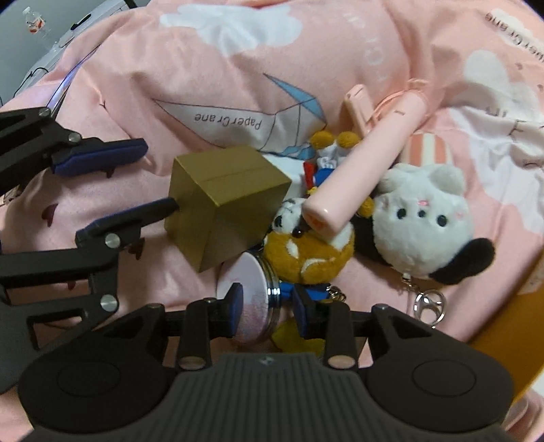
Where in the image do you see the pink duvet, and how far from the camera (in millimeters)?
[237,68], 147 millimeters

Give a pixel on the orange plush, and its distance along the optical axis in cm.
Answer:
[306,251], 15.8 cm

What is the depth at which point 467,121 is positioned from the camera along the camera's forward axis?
0.590 feet

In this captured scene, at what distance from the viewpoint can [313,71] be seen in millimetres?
152

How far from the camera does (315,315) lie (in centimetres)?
10.0

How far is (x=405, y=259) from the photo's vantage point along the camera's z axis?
0.479ft

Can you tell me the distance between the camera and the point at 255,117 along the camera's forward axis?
16.2cm

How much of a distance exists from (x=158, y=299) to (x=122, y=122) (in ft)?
0.389

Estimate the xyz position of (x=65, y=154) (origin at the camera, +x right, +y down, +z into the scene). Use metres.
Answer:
(-0.101, -0.037, 0.094)

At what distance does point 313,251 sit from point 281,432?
0.420ft

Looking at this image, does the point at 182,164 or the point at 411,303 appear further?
the point at 411,303

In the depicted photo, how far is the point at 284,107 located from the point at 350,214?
0.283 feet

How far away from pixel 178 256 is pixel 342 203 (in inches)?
4.38

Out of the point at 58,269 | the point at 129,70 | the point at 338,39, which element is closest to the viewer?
the point at 58,269

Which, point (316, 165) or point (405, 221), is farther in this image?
point (316, 165)

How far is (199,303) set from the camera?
0.098 m

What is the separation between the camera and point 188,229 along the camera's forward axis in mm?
142

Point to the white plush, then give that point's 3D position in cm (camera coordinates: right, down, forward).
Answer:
[422, 217], at (9.6, -0.7, 13.8)

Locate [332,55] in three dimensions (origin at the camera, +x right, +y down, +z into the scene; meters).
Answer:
(0.047, -0.126, 0.150)

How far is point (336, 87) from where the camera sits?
0.533 ft
